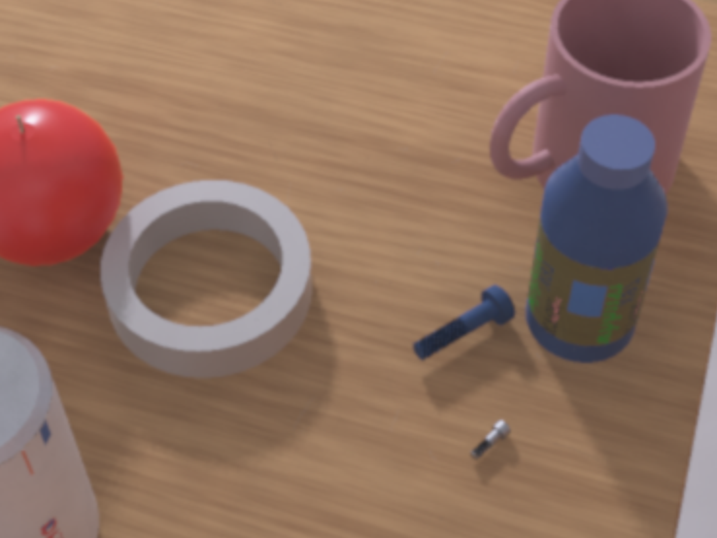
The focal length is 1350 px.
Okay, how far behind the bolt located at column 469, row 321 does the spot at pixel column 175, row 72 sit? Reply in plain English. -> Just about 117 mm.
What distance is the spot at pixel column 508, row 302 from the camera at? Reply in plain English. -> The depth is 652 mm.
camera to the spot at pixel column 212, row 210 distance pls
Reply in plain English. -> 688 mm or so.
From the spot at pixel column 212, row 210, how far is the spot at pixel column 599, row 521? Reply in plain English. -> ~243 mm
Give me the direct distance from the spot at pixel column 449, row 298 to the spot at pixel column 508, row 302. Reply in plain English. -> They're about 35 mm apart.
